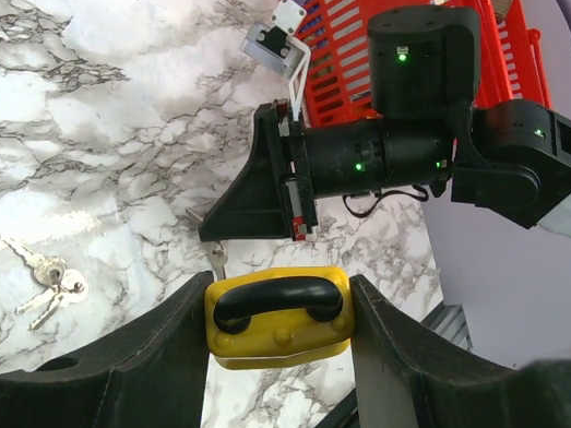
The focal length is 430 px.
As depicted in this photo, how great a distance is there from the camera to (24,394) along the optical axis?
45mm

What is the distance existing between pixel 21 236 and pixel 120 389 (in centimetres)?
25.7

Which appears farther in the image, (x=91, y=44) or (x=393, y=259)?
(x=393, y=259)

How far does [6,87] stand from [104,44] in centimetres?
9.1

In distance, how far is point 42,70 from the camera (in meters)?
0.31

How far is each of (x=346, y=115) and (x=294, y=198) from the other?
0.768 feet

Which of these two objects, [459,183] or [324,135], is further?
[324,135]

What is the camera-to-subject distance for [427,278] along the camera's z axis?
0.76m

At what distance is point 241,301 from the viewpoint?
4.59 inches

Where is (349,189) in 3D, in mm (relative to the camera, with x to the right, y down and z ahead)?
(49, -19, 326)

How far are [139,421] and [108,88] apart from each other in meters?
0.33

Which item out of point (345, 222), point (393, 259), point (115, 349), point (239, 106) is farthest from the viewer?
point (393, 259)

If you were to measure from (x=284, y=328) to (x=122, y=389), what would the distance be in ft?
0.21

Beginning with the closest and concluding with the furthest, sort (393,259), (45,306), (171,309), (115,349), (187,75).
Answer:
(115,349), (171,309), (45,306), (187,75), (393,259)

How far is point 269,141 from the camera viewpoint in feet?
1.02

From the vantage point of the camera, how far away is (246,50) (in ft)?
0.99

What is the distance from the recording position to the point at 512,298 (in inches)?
30.30

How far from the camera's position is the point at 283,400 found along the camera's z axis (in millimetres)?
428

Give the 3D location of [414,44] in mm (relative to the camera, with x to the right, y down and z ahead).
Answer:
(79, -103, 260)

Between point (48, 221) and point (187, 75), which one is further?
point (187, 75)

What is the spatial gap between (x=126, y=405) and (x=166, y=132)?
0.34 meters

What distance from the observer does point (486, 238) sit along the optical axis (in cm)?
77.4

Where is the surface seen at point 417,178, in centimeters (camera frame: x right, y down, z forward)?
(10.0, -2.7, 32.0)
